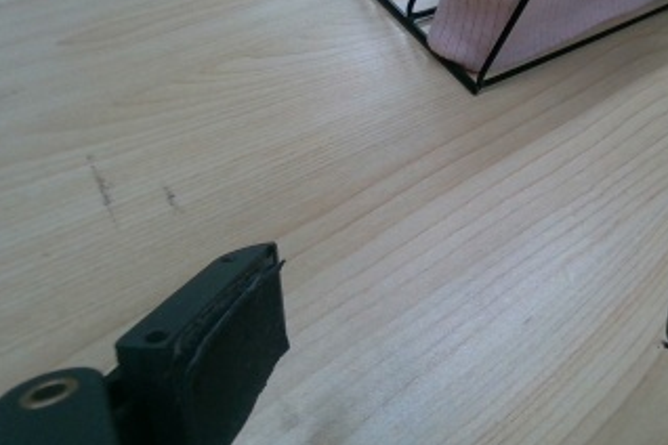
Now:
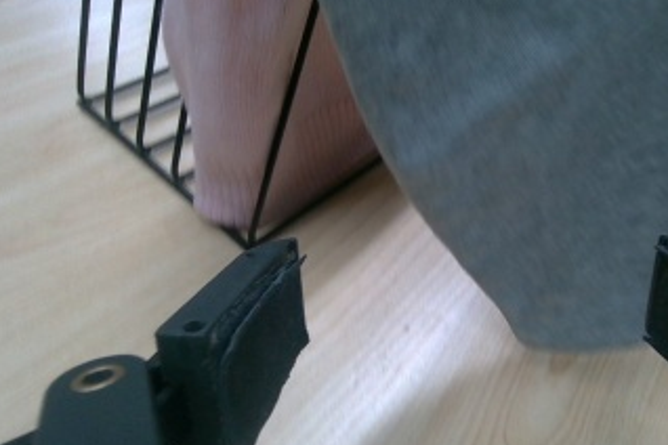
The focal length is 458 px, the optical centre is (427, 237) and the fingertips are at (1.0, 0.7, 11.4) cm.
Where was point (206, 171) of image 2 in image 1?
[453, 0]
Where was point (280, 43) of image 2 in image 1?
out of view
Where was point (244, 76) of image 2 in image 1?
out of view
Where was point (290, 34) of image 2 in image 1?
out of view
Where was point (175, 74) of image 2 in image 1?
out of view
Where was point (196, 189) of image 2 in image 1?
[433, 23]
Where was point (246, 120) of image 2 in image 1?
out of view
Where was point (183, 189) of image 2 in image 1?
[415, 26]
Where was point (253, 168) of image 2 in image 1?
out of view
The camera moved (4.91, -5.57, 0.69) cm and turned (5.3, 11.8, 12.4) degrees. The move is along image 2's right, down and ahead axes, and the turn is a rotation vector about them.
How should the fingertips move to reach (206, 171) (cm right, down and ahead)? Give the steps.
Match in image 1: (453, 0)
Lens distortion: small
Without the rotation = (453, 0) rotated by (-5.3, -11.8, -12.4) degrees = (313, 57)
Parallax in y = 57 - 171 = -114 px
Pixels from centre = 57 - 237 = -180 px
Depth = (focal length × move down - pixels from centre × move ahead) / parallax = (458 × (-5.57) - (-180) × 0.69) / (-114) = (-2551.06 - (-124.2)) / (-114) = -2426.86 / (-114) = 21.3 cm
Right of the camera = (x - centre x) × depth / focal length = (206 - 427) × 21.3 / 458 = -10.3 cm
Down from the camera = (y - centre y) × depth / focal length = (171 - 237) × 21.3 / 458 = -3.1 cm
Offset = (right, down, depth) - fingertips = (-10.3, -3.1, 21.3) - (1.0, 0.7, 11.4) = (-11.3, -3.8, 9.9) cm
Between the fingers? no
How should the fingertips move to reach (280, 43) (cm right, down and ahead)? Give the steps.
Match in image 1: out of view, so can't triangulate
Depth by eye ≈ 16.3 cm
Right of the camera = (x - centre x) × depth / focal length = (280 - 427) × 16.3 / 458 = -5.2 cm
Down from the camera = (y - centre y) × depth / focal length = (43 - 237) × 16.3 / 458 = -6.9 cm
Offset = (right, down, depth) - fingertips = (-5.2, -6.9, 16.3) - (1.0, 0.7, 11.4) = (-6.2, -7.6, 4.9) cm
Between the fingers? no
